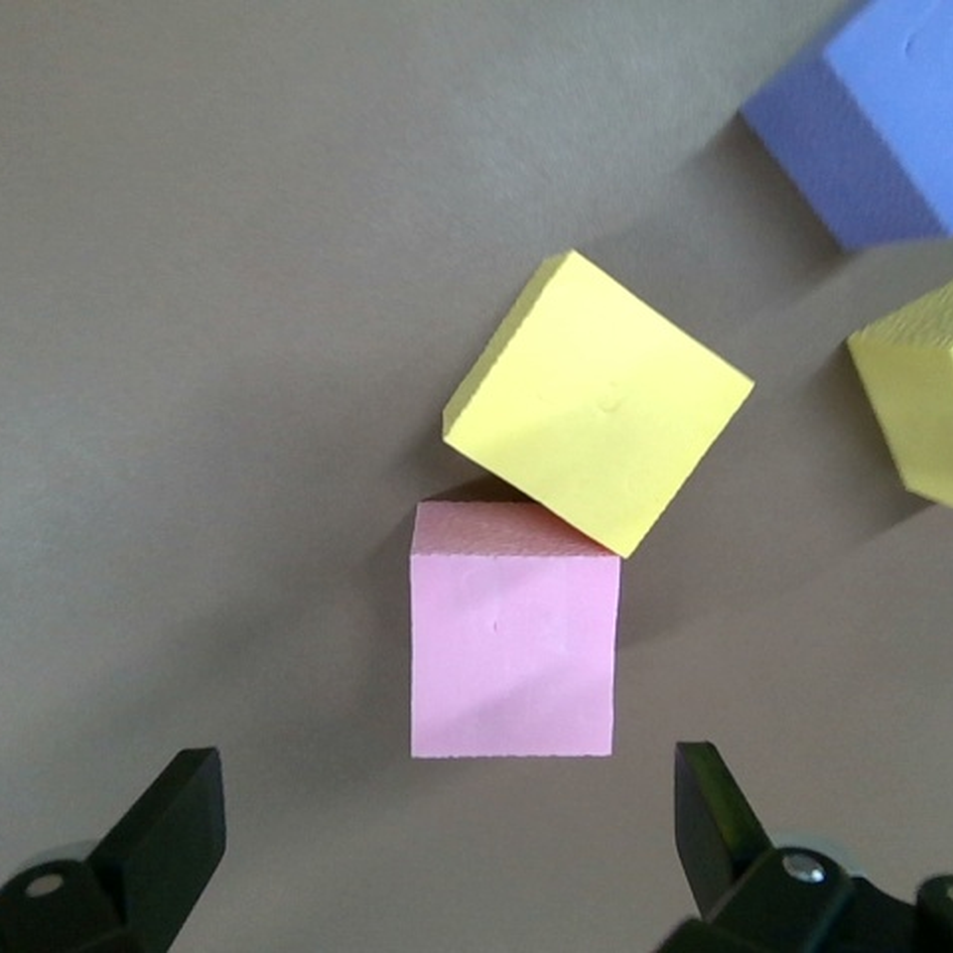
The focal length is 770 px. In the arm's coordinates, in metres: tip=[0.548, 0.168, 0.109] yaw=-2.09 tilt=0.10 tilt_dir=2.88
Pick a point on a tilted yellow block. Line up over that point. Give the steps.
Tilted yellow block: at (598, 404)
Where the gripper would land: (453, 648)
Offset right in the picture: about 0.040 m
Offset up in the picture: about 0.069 m
Picture right, in the arm's axes = (cos(yaw), sin(yaw)) = (cos(-2.09), sin(-2.09)) = (-0.496, -0.868)
Picture up, in the arm's axes = (-sin(yaw), cos(yaw)) = (0.868, -0.496)
Move = offset right * picture right + offset up * picture up = 0.040 * (-0.496, -0.868) + 0.069 * (0.868, -0.496) = (0.040, -0.069) m
New position = tip + move = (0.548, 0.168) + (0.040, -0.069) = (0.588, 0.099) m
Length of the move = sqrt(0.040^2 + (-0.069)^2) = 0.080 m
Lined up already (within 0.02 m)? 0.080 >= 0.02, so no
